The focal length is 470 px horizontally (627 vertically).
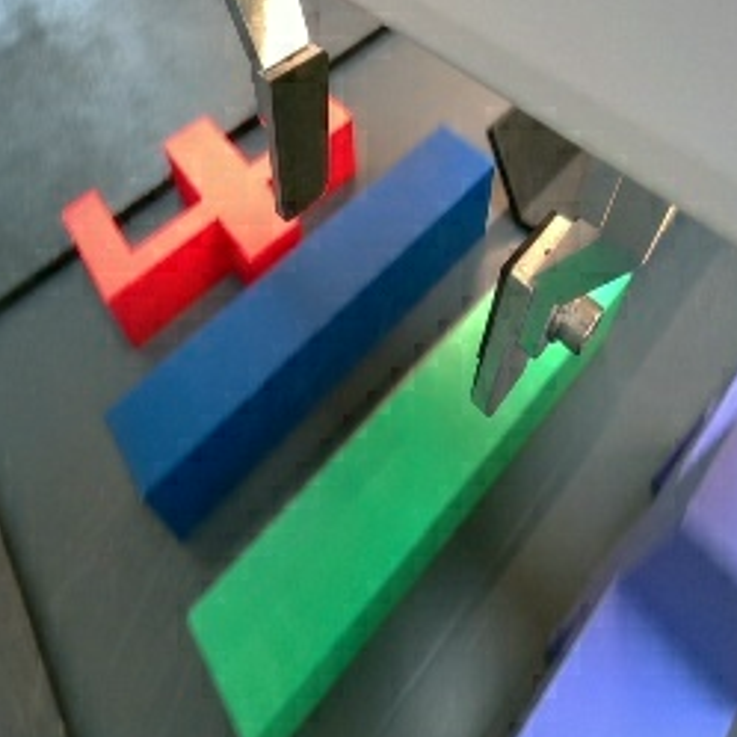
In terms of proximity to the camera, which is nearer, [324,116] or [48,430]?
[324,116]

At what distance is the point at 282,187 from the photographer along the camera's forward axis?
155mm

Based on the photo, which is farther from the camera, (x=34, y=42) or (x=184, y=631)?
(x=34, y=42)

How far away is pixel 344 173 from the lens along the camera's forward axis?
0.29 m

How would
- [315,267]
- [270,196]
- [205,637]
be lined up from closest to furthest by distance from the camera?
[205,637] → [315,267] → [270,196]

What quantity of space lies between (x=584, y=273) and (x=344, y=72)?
0.29 meters

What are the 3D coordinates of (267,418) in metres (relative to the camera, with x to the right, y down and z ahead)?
(-0.044, 0.016, 0.200)

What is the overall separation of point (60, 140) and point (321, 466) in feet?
0.71

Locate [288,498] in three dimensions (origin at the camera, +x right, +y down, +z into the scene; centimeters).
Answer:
(-3.5, 4.3, 20.3)

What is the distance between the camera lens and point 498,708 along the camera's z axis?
0.541 ft

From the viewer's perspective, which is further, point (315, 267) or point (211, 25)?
point (211, 25)

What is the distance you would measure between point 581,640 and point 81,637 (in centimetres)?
18.3

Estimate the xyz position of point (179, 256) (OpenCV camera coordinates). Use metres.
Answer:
(-0.098, -0.044, 0.236)

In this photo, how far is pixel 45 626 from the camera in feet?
0.60

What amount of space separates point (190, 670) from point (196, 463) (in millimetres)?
59

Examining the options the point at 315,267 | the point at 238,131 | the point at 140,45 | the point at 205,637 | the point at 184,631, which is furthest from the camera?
the point at 238,131

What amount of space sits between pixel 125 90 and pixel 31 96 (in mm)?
50

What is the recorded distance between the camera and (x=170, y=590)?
0.615 ft

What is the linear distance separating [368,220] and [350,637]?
0.14 meters

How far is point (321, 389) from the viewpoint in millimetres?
219

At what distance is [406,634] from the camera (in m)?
0.18

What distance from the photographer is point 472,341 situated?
7.43 inches

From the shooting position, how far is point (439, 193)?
0.23m
